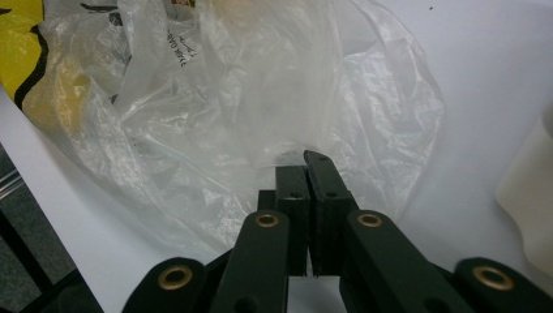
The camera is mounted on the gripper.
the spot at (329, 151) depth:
5 in
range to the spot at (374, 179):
5 in
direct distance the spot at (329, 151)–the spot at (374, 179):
1 in
